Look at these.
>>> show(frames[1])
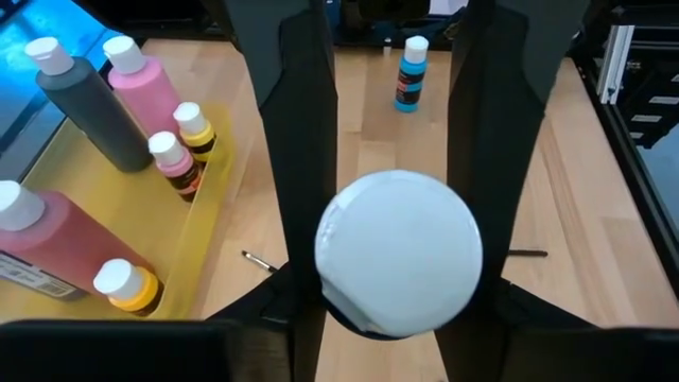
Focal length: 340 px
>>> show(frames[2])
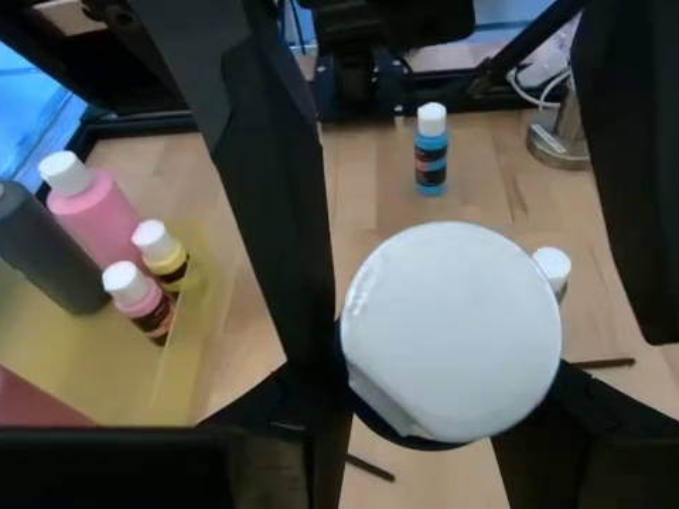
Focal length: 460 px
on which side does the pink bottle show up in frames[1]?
left
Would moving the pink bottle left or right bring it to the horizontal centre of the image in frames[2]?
right
